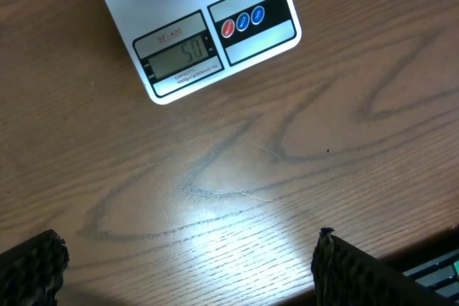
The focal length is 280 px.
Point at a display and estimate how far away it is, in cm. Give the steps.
Position in the image: (187, 53)
Edge pixels: (152, 68), (204, 46)
Apparent size = √((204 - 152)² + (68 - 46)²) = 56 px
Real size ≈ 5.1 cm
Depth = focal length × real size / apparent size = 280 × 5.1 / 56 = 25.5 cm
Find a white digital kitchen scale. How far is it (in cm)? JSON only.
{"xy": [195, 39], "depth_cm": 24.6}
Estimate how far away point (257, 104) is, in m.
0.273
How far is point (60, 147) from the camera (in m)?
0.277
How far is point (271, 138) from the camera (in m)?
0.278
